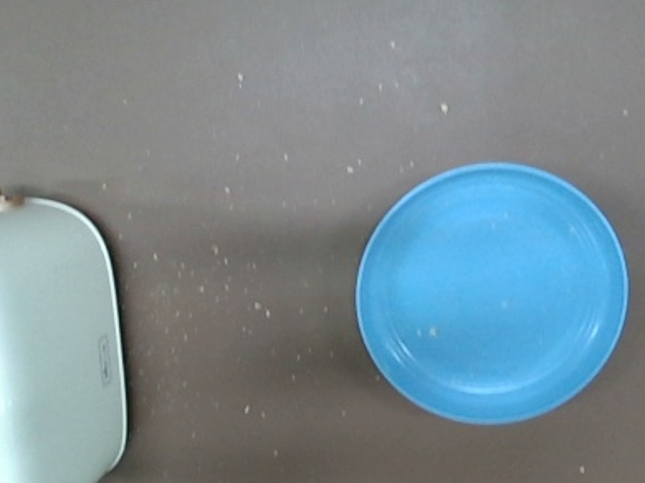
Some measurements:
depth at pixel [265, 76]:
0.48 m.
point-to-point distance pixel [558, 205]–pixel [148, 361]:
0.34 m.
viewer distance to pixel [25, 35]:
0.49 m.
